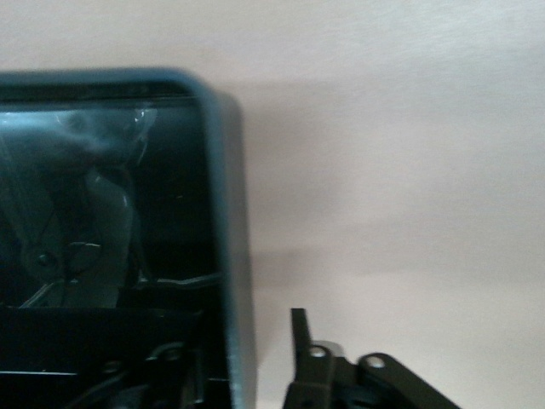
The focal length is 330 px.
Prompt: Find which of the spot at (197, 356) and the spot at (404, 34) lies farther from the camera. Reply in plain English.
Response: The spot at (404, 34) is the farther one.

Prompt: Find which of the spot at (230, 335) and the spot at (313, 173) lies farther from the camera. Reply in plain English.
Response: The spot at (313, 173) is the farther one.

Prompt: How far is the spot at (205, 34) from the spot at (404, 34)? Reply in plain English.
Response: Roughly 0.109m.

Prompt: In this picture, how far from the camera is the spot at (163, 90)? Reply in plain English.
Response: Maybe 0.186m.

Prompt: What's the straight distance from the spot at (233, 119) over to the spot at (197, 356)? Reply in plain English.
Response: Close to 0.125m.

